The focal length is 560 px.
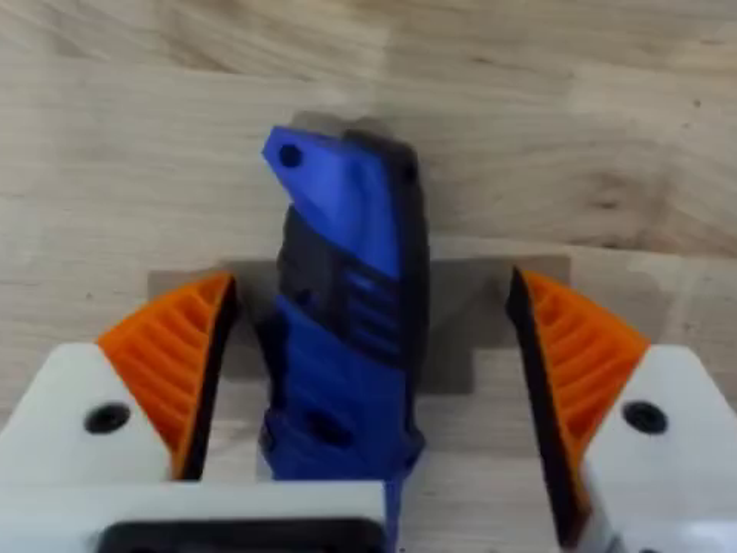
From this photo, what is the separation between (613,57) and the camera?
7.04 inches

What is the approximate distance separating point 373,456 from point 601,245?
0.114 m

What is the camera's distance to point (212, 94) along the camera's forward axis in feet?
0.590

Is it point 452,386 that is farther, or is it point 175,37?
point 452,386

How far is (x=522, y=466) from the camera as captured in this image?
23.8 cm

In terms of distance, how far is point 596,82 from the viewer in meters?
0.181

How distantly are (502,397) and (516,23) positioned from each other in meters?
0.137

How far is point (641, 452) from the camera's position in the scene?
0.359 feet

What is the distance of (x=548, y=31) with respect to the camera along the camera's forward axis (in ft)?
0.575

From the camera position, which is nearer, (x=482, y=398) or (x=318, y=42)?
(x=318, y=42)

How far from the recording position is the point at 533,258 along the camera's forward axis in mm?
203

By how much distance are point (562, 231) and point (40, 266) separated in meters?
0.186

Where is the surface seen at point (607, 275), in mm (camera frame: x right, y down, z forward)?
(87, 0, 206)

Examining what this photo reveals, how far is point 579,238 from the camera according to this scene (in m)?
0.201

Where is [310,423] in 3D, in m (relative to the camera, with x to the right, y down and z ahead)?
(-0.021, 0.053, 0.205)

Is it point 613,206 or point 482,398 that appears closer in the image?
point 613,206

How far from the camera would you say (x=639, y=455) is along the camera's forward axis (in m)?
0.109

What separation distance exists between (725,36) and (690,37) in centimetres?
1.1

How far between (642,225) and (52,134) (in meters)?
0.203

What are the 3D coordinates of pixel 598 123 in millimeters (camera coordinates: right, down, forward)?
(76, -51, 186)

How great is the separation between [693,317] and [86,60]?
0.231 meters

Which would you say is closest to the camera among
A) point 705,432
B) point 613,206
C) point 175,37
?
point 705,432

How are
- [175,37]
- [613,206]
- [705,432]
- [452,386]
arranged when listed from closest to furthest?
[705,432] < [175,37] < [613,206] < [452,386]
